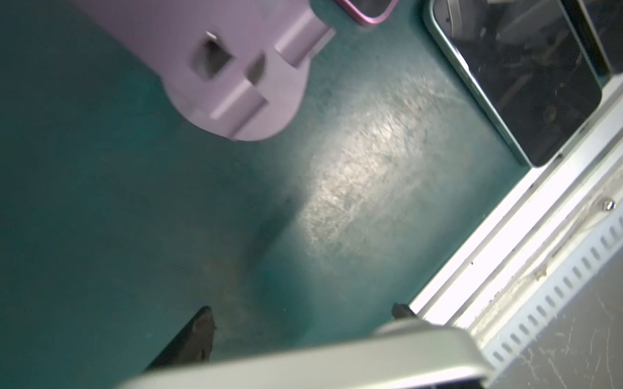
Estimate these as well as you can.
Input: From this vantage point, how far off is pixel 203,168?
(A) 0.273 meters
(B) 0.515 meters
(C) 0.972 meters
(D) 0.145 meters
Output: D
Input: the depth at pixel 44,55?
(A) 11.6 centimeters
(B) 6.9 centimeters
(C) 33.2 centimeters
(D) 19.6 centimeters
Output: A
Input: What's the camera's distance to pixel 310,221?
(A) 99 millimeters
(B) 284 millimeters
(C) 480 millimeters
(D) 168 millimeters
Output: D
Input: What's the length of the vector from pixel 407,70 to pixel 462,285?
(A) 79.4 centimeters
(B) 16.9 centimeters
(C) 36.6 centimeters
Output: B
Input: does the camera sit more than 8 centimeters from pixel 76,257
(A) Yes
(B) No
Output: A
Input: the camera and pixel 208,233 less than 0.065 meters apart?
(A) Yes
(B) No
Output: B
